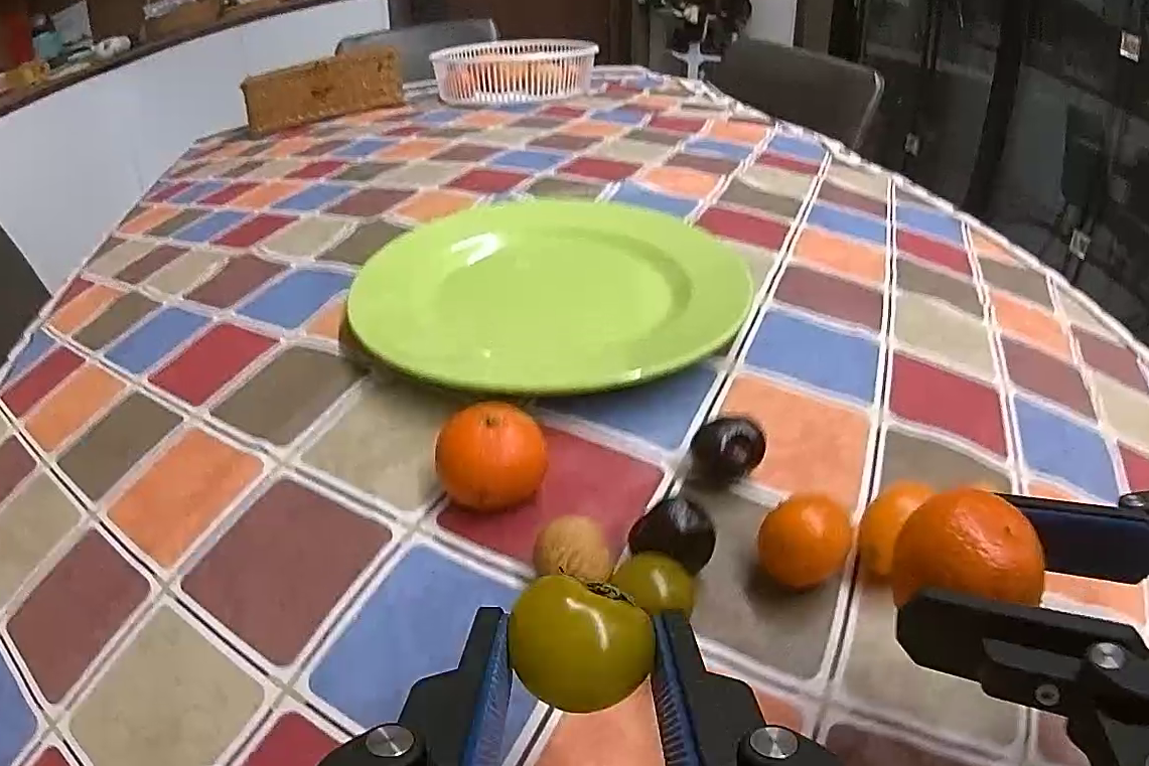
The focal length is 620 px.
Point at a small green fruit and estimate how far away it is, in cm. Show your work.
Position in the image: (655, 583)
Opposite edges: (619, 563), (693, 606)
Apparent size = √((693 - 619)² + (606 - 563)²) = 86 px
Actual size ≈ 2.6 cm
Depth = focal length × actual size / apparent size = 620 × 2.6 / 86 = 18.7 cm
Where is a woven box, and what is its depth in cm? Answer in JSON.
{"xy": [322, 87], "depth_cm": 75.5}
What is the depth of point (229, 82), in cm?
138.8
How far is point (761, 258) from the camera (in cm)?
38.8
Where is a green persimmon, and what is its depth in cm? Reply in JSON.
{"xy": [581, 642], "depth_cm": 11.0}
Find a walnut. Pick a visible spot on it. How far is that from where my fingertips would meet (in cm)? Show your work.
Where the fingertips would meet: pixel (579, 631), depth ≈ 13.1 cm
Walnut: pixel (570, 547), depth ≈ 18.9 cm
Forward = object depth - fingertip depth = 18.9 - 13.1 = 5.8 cm
Right of the fingertips ≈ -0.3 cm
Down from the fingertips ≈ -1.1 cm
Distance = √(forward² + right² + down²) = √(5.8² + (-0.3)² + (-1.1)²) = 5.9 cm
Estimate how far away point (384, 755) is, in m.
0.078
